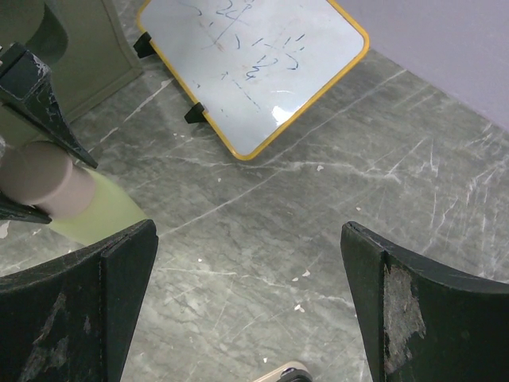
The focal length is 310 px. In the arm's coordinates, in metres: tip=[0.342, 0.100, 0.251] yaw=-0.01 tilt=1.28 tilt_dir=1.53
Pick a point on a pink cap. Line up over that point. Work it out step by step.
Pink cap: pixel (40, 175)
Where the gripper would land: (240, 280)
Offset right in the image ≈ -0.143 m
Offset up in the image ≈ 0.048 m
Image right, in the arm's axes = (cos(yaw), sin(yaw)) = (cos(-0.01), sin(-0.01)) = (1.000, -0.010)
Image up, in the arm's axes = (-sin(yaw), cos(yaw)) = (0.010, 1.000)
Move = offset right · image right + offset up · image up = -0.143 · (1.000, -0.010) + 0.048 · (0.010, 1.000) = (-0.143, 0.049) m
Target = tip + move = (0.342, 0.100) + (-0.143, 0.049) = (0.199, 0.149) m
Distance to move = √((-0.143)² + 0.049²) = 0.151 m
Lined up before moving (within 0.02 m)? 0.151 ≥ 0.02, so no
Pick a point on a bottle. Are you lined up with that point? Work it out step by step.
Bottle: pixel (89, 208)
Where the gripper would land: (240, 280)
Offset right in the image ≈ -0.126 m
Offset up in the image ≈ 0.039 m
Image right, in the arm's axes = (cos(yaw), sin(yaw)) = (cos(-0.01), sin(-0.01)) = (1.000, -0.010)
Image up, in the arm's axes = (-sin(yaw), cos(yaw)) = (0.010, 1.000)
Move = offset right · image right + offset up · image up = -0.126 · (1.000, -0.010) + 0.039 · (0.010, 1.000) = (-0.126, 0.040) m
Target = tip + move = (0.342, 0.100) + (-0.126, 0.040) = (0.216, 0.140) m
Distance to move = √((-0.126)² + 0.040²) = 0.132 m
Lined up (within 0.02 m)? 0.132 ≥ 0.02, so no
